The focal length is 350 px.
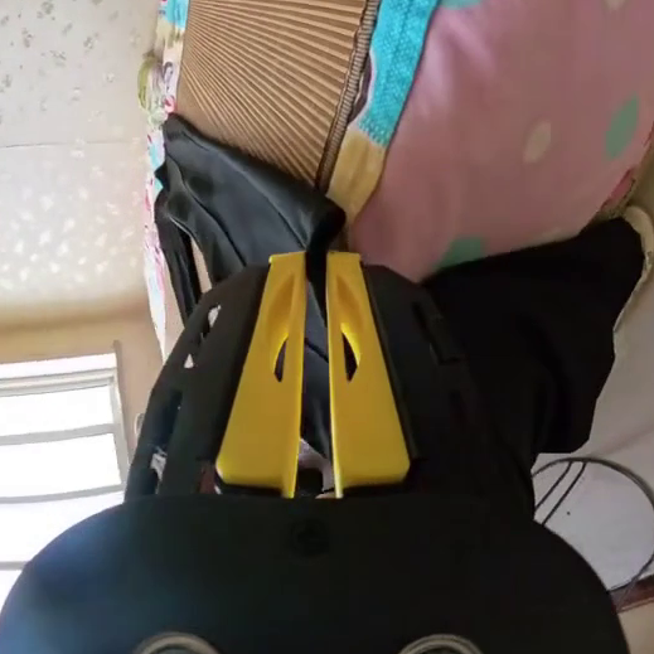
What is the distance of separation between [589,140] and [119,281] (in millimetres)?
2418

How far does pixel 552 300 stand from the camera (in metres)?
0.250

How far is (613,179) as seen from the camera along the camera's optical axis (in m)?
0.273

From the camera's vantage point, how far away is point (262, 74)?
30.0 cm

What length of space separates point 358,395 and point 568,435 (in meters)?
0.284

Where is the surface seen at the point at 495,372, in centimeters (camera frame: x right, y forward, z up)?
(10.9, 21.8, -3.2)

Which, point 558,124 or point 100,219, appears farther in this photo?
point 100,219

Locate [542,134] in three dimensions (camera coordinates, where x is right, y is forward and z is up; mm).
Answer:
(143, 182, 118)

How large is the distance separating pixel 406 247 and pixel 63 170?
6.183 feet

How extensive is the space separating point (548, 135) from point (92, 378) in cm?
264.8

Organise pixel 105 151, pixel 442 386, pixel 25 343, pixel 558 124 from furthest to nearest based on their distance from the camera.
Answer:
pixel 25 343 > pixel 105 151 > pixel 558 124 > pixel 442 386

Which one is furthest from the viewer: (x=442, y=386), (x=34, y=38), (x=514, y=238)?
(x=34, y=38)

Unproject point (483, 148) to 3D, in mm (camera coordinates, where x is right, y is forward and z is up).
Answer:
(92, 176, 100)

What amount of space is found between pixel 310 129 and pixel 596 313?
305mm

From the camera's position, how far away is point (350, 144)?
0.668ft

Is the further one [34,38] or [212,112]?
[34,38]

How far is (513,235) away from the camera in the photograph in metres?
0.267

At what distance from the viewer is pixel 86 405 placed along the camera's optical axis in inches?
80.88

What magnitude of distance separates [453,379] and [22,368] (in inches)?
108.25

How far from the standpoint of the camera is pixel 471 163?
18.2 cm

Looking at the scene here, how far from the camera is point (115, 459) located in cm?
193.9

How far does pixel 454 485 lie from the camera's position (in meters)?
0.062

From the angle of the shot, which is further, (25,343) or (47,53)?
(25,343)
